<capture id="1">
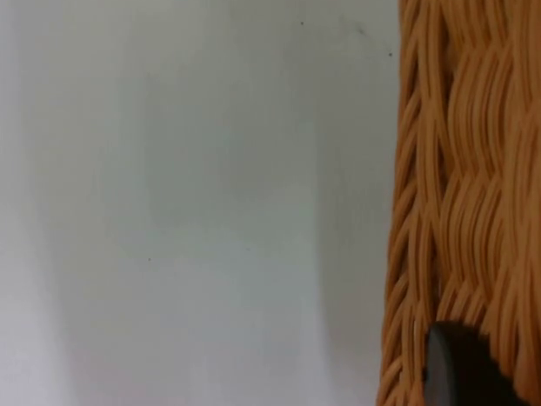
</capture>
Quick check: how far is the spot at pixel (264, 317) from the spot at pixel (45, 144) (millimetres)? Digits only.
124

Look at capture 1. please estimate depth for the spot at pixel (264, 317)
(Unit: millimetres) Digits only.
256

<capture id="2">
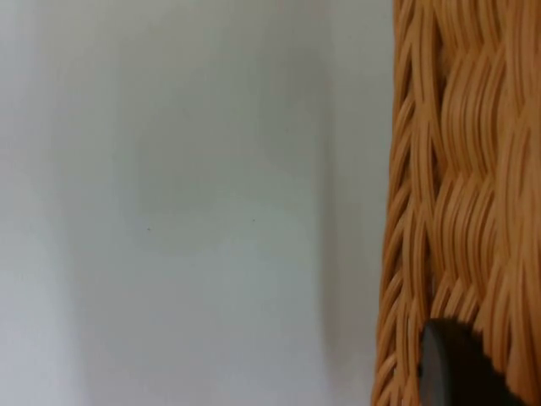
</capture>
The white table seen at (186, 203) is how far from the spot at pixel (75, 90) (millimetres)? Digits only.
60

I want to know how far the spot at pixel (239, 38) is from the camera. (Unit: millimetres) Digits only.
218

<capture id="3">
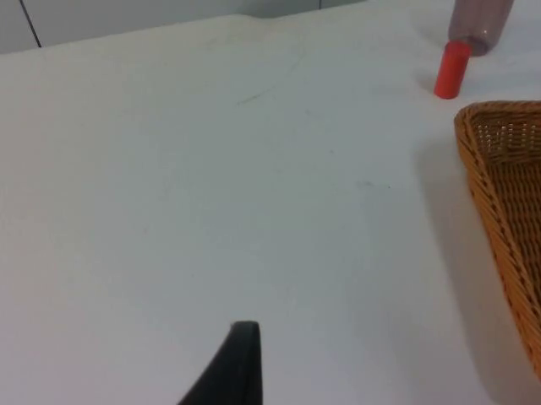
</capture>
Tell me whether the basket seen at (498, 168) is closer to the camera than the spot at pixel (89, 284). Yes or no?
no

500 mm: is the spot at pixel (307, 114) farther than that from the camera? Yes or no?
yes

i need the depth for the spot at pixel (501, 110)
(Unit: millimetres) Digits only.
513

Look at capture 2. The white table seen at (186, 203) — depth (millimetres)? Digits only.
215

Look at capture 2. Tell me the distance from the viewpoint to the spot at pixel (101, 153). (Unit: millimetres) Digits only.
197

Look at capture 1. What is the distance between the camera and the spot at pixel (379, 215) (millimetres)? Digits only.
285

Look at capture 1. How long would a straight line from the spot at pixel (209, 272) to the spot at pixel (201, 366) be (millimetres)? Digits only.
43

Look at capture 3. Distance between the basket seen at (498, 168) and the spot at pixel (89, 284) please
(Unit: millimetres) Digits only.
418

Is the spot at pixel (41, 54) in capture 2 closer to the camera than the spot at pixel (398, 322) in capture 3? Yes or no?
yes

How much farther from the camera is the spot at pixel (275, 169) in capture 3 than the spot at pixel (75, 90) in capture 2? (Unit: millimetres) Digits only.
365

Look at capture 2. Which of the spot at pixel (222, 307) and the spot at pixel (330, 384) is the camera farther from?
spot at pixel (330, 384)

